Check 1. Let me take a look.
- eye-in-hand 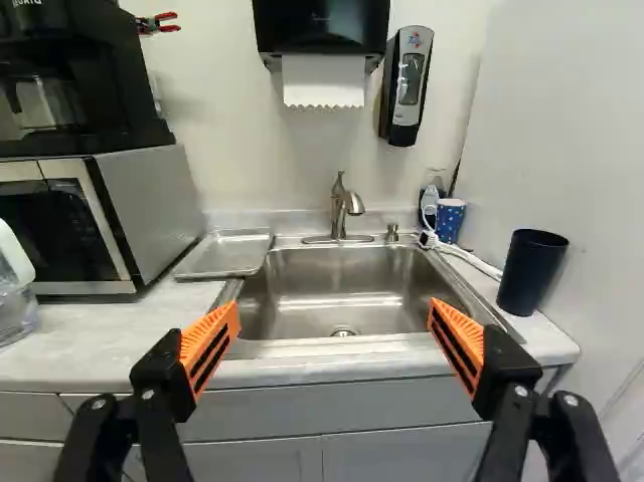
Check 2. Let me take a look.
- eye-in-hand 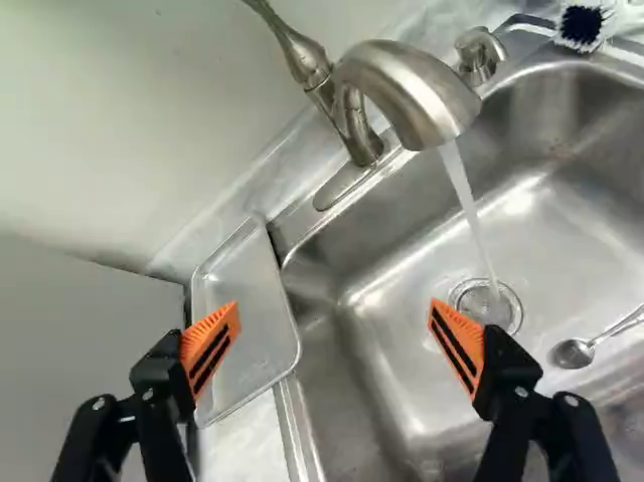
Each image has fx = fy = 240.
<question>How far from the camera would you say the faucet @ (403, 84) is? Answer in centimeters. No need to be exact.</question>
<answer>about 15 cm</answer>
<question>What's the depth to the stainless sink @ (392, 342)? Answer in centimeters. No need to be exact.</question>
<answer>about 49 cm</answer>
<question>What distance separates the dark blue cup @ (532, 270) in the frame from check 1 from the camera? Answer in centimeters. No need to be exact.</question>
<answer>about 46 cm</answer>
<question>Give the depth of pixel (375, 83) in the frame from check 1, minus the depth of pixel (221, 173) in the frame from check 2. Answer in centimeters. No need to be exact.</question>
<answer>30 cm</answer>
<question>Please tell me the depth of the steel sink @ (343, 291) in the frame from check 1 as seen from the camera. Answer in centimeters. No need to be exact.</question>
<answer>about 88 cm</answer>
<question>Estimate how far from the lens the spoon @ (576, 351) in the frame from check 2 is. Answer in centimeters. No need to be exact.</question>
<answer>about 35 cm</answer>
